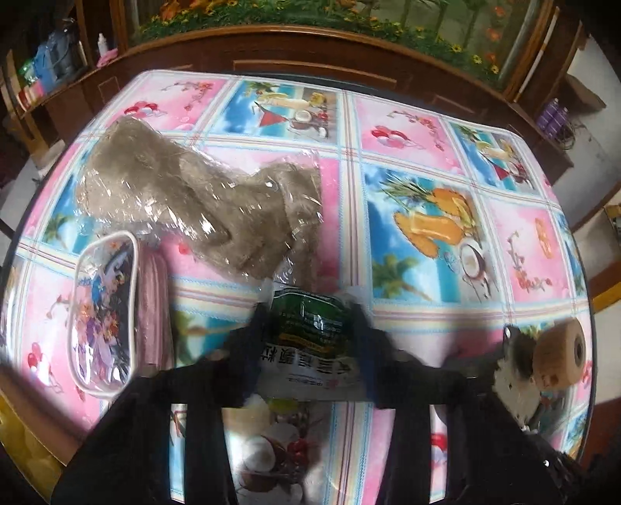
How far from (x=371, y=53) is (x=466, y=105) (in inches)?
19.91

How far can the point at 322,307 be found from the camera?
0.112m

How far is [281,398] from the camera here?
0.113 m

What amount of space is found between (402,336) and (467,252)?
0.333 feet

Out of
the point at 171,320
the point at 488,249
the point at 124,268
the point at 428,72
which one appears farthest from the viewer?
the point at 428,72

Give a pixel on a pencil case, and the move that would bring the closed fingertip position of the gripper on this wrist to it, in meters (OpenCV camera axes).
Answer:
(153,310), offset (-0.081, -0.005, -0.026)

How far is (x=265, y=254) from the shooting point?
12.9 centimetres

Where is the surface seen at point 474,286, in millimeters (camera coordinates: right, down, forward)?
(135, 26, 159)

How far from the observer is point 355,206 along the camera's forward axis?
17.8 cm

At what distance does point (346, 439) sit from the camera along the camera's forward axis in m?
0.105

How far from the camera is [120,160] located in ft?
0.338

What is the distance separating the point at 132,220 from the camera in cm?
10.1

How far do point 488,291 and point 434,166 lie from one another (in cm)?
14.0

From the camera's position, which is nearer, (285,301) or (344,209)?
(285,301)

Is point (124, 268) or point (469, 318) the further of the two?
point (469, 318)

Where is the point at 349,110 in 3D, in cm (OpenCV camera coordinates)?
(4.9, -17.1, 24.6)

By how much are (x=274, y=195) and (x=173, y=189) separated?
6.2 cm

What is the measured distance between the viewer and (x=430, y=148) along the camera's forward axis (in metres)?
0.233
